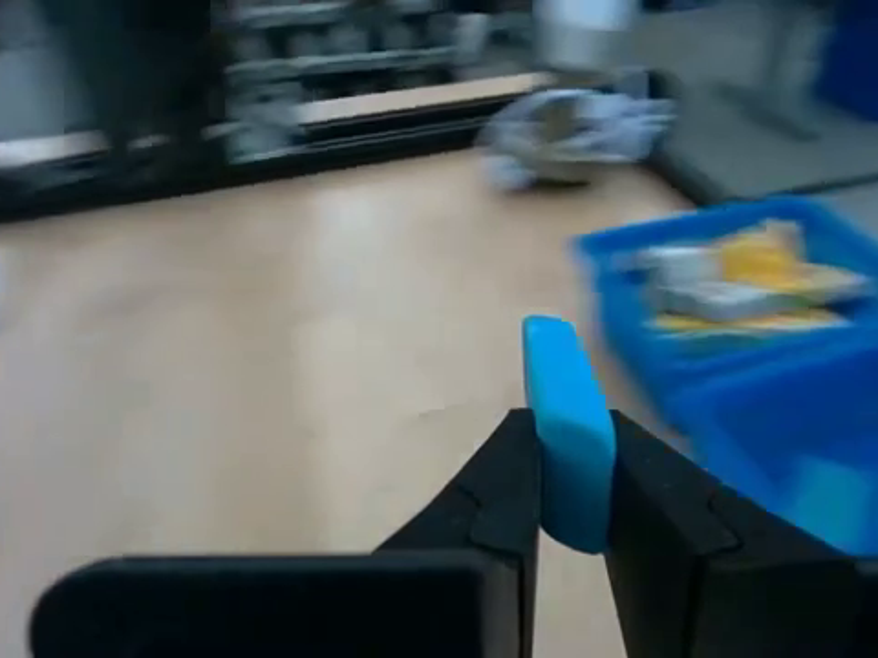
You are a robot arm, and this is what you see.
(1) How wide should I open the fingers to get around the light-blue eraser near [566, 399]?
Solution: About 1.1 cm.
(2) Along the viewing direction, how far away is the light-blue eraser near [566, 399]?
Solution: It's 9.7 cm away.
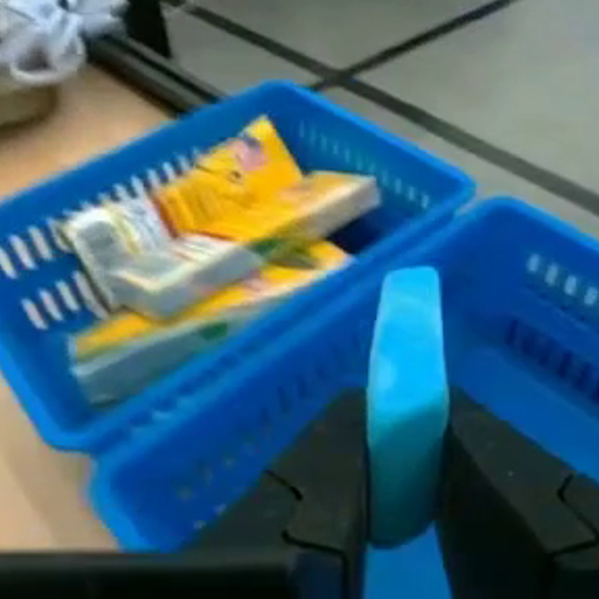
(3) Along the viewing direction, how far away is the light-blue eraser near [406, 365]?
Solution: It's 9.5 cm away.
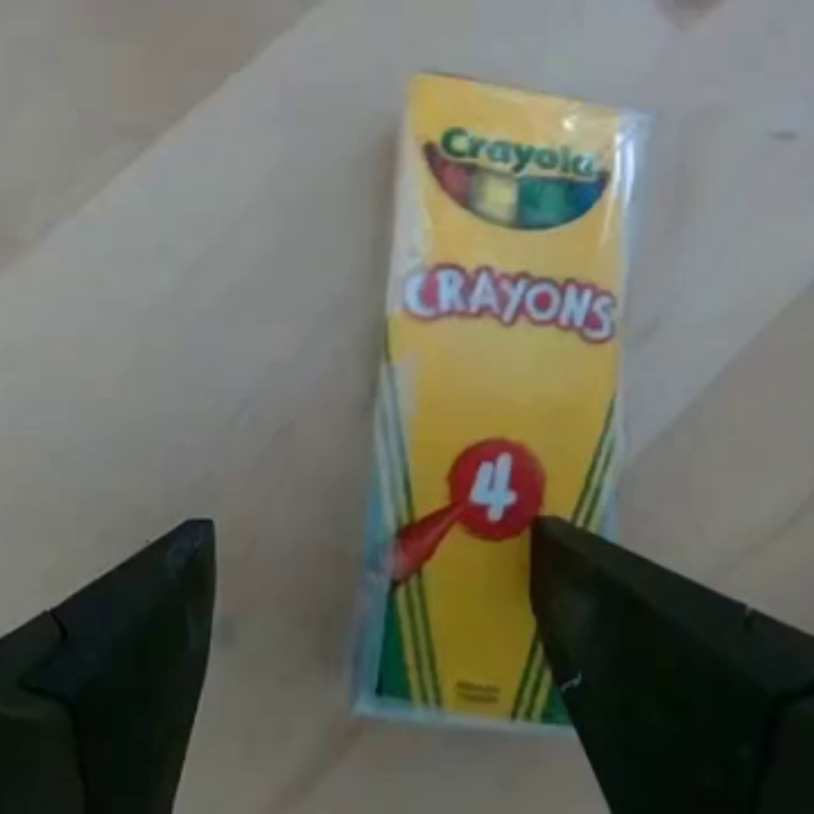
(4) Along the viewing direction, how far away is the yellow Crayola crayon packet near [498, 405]?
Solution: It's 10.8 cm away.
